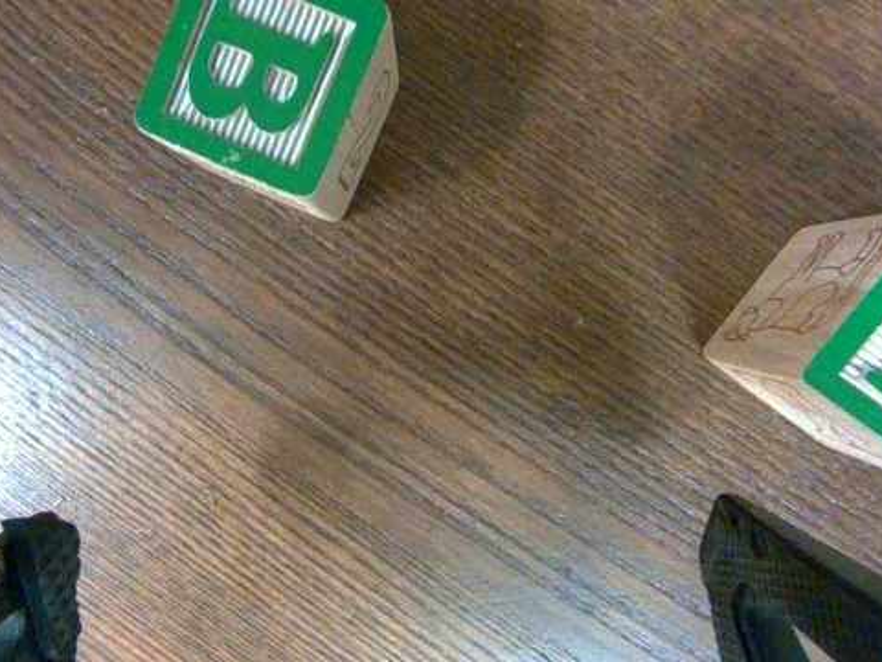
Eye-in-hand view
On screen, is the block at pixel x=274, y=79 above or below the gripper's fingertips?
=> Above.
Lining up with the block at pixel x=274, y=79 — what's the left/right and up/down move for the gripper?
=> Left 0.013m / up 0.067m.
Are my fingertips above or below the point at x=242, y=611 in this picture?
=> Above.
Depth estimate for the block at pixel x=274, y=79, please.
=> 0.086m.
